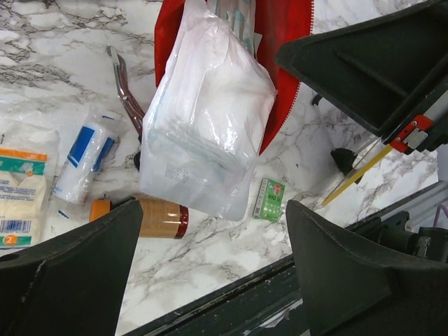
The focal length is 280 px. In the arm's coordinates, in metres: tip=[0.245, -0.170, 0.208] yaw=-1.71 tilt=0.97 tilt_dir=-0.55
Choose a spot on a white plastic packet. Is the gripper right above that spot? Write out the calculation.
White plastic packet: at (206, 119)
Spot straight below the gripper: (192, 200)
Offset right in the image ≈ 0.002 m
Offset up in the image ≈ 0.050 m
Image right, in the arm's axes = (cos(yaw), sin(yaw)) = (cos(-1.71), sin(-1.71)) = (-0.139, -0.990)
Image up, in the arm's axes = (-sin(yaw), cos(yaw)) = (0.990, -0.139)
Move = offset right * image right + offset up * image up = 0.002 * (-0.139, -0.990) + 0.050 * (0.990, -0.139) = (0.049, -0.009) m
Target = tip + move = (0.245, -0.170) + (0.049, -0.009) = (0.294, -0.179) m
Length of the move = sqrt(0.049^2 + (-0.009)^2) = 0.050 m
Lined up (within 0.02 m)? 0.050 >= 0.02, so no
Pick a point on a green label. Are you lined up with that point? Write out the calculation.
Green label: at (11, 164)
Spot straight below the gripper: (192, 200)
Offset right in the image ≈ -0.116 m
Offset up in the image ≈ 0.024 m
Image right, in the arm's axes = (cos(yaw), sin(yaw)) = (cos(-1.71), sin(-1.71)) = (-0.139, -0.990)
Image up, in the arm's axes = (-sin(yaw), cos(yaw)) = (0.990, -0.139)
Move = offset right * image right + offset up * image up = -0.116 * (-0.139, -0.990) + 0.024 * (0.990, -0.139) = (0.040, 0.112) m
Target = tip + move = (0.245, -0.170) + (0.040, 0.112) = (0.285, -0.058) m
Length of the move = sqrt(0.040^2 + 0.112^2) = 0.119 m
Lined up (within 0.02 m)? 0.119 >= 0.02, so no
